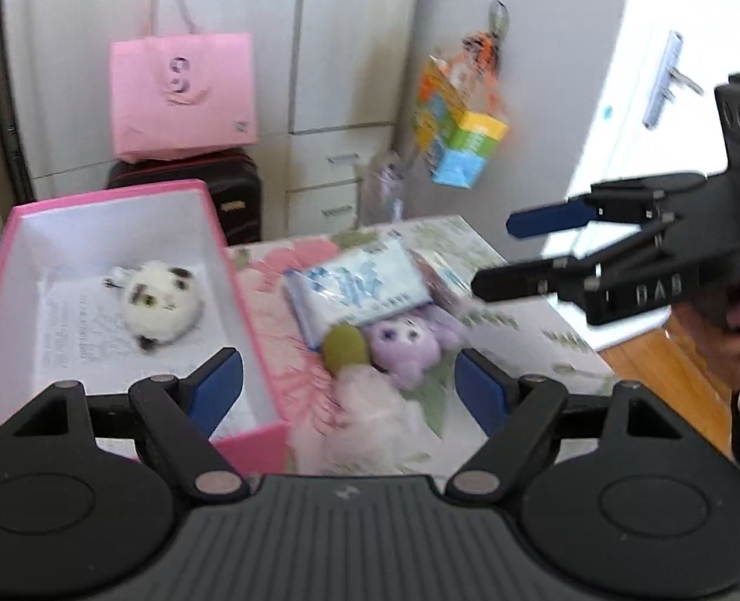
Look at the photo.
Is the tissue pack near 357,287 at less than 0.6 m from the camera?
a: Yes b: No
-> a
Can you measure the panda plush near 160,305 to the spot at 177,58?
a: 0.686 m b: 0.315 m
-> a
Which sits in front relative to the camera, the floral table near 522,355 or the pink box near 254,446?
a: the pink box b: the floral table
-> a
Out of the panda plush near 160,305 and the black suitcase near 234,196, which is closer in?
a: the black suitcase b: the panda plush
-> b
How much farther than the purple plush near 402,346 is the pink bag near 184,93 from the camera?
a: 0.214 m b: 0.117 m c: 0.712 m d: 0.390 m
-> d
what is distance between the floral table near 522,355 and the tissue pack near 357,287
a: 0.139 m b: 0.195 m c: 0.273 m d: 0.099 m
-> b
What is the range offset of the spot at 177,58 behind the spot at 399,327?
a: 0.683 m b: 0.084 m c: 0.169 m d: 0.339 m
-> d
